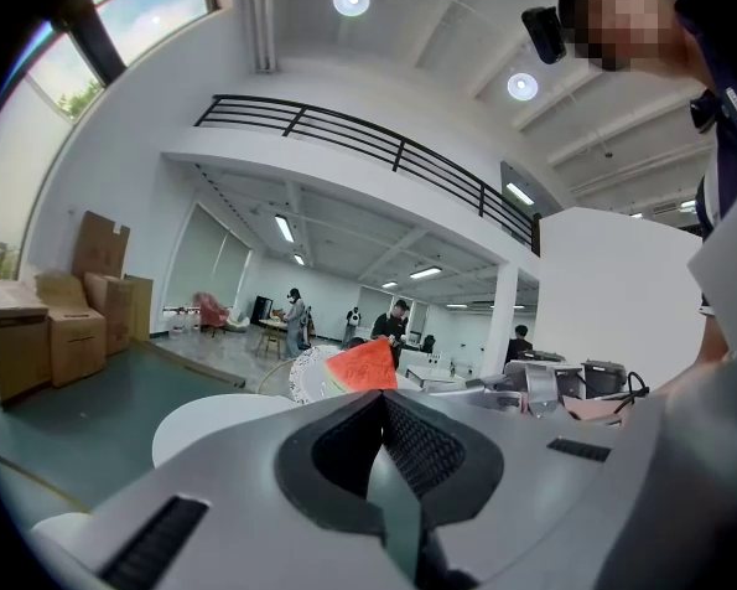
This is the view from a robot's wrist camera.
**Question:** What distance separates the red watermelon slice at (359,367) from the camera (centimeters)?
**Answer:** About 16.9 centimeters.

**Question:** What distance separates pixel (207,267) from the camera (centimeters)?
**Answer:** About 326.2 centimeters.

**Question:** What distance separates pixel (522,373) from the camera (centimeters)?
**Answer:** About 14.8 centimeters.

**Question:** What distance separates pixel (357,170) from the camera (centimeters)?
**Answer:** About 185.8 centimeters.

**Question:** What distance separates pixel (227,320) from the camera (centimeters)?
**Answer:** About 385.7 centimeters.

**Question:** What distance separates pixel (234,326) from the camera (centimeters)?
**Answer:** About 397.5 centimeters.

